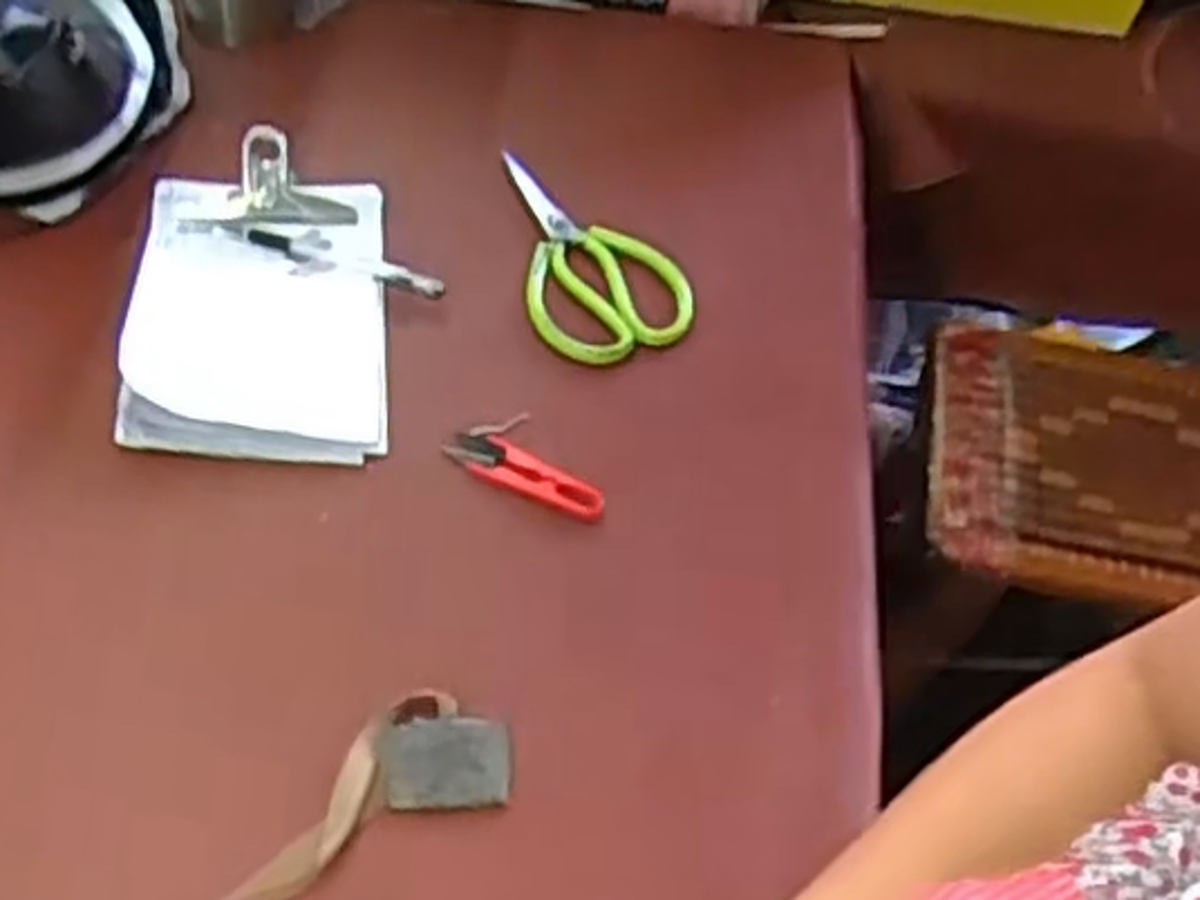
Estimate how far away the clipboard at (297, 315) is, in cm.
87.0
